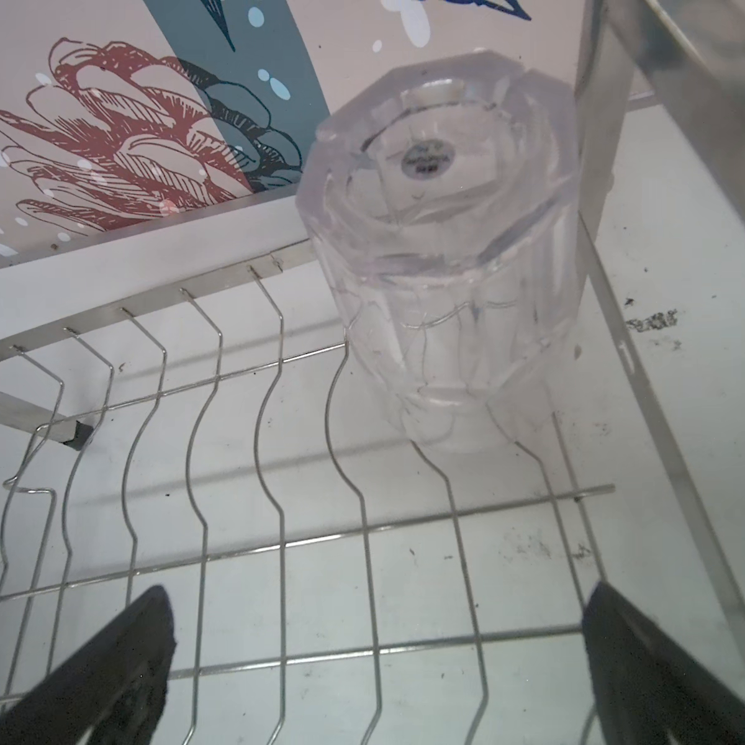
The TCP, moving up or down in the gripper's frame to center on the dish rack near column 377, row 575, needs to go 0.082 meters down.
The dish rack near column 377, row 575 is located 0.109 meters from the end effector's fingertips.
